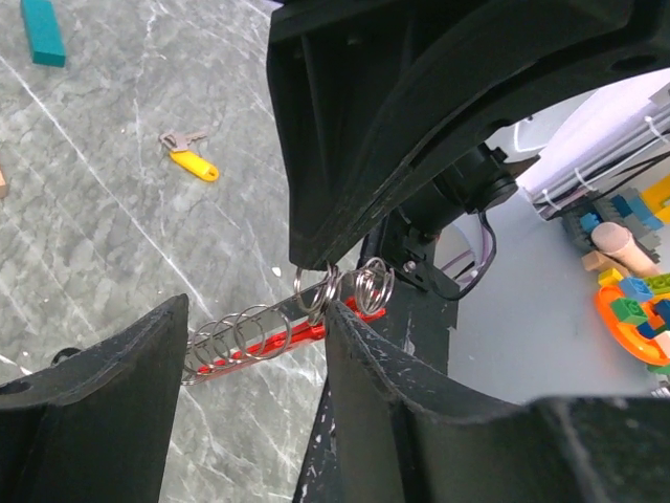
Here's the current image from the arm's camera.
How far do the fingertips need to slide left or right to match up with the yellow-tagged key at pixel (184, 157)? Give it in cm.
Just about 7.7 centimetres left.
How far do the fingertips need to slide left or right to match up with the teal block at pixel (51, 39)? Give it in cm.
Just about 19.2 centimetres left.
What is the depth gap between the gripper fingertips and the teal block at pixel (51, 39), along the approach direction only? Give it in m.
Approximately 0.311 metres.
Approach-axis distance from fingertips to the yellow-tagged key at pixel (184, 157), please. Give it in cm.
24.5 centimetres or so.
